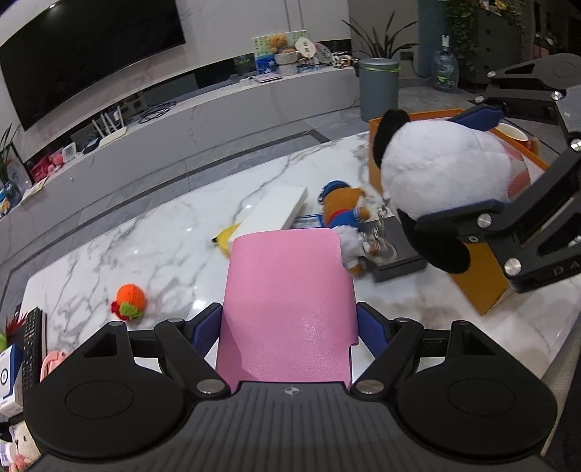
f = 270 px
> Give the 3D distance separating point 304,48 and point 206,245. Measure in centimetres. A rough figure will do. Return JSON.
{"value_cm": 166}
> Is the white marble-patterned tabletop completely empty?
No, there are several objects on it.
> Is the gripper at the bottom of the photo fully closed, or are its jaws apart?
Its jaws are apart, with an object between them.
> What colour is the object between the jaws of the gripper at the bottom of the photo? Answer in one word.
Pink
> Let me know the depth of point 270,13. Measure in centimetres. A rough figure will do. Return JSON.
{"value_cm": 126}
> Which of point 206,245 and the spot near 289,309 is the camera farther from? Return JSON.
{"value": "point 206,245"}
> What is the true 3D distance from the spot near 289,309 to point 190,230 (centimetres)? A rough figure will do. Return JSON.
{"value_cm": 33}
